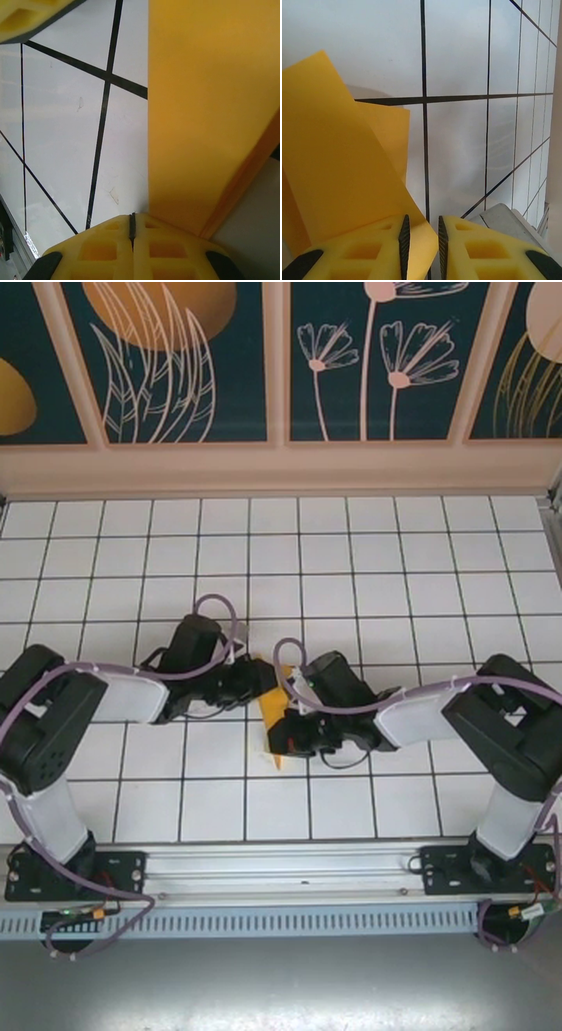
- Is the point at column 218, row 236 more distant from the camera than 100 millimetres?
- No.
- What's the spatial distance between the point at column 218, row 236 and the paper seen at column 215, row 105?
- About 40 millimetres.
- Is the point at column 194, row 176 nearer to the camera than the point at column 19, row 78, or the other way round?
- The point at column 194, row 176.
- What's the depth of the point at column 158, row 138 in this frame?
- About 76 millimetres.
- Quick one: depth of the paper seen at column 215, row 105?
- About 60 millimetres.
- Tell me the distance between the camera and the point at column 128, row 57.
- About 85 millimetres.
